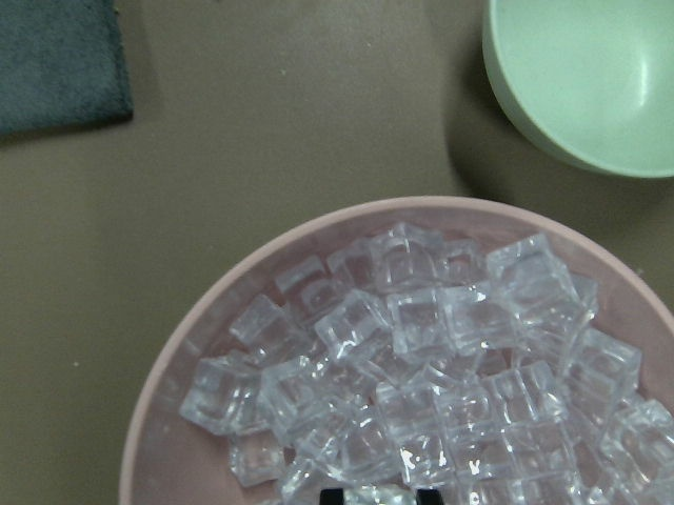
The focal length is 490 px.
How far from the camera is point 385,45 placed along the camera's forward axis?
25.3 centimetres

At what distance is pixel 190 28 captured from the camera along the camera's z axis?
24.8 centimetres

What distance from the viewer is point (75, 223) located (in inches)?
9.73

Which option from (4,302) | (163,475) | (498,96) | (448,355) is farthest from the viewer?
(4,302)

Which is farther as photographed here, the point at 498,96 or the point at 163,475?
the point at 498,96

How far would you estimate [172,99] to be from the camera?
24.8 centimetres

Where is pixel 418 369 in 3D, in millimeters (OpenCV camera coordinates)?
(33, 48, 198)

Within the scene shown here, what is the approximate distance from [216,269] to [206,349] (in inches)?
3.00

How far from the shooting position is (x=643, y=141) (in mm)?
239

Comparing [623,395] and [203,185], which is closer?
[623,395]

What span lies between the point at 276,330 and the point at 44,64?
0.174m

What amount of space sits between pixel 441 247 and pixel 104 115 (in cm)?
17.7

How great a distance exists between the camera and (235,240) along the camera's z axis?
25.1cm

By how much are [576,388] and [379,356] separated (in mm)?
80

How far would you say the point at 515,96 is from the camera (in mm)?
197

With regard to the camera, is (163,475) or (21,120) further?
(21,120)

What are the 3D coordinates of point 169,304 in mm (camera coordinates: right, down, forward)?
(-87, 28, 250)

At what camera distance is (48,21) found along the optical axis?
9.24 inches

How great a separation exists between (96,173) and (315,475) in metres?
0.180

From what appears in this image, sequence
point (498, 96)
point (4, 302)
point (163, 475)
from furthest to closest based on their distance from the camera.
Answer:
point (4, 302) → point (498, 96) → point (163, 475)

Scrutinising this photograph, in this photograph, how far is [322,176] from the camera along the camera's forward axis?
0.828 feet

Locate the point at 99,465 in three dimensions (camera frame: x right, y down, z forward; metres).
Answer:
(-0.122, 0.110, 0.249)

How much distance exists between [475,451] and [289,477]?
79 millimetres
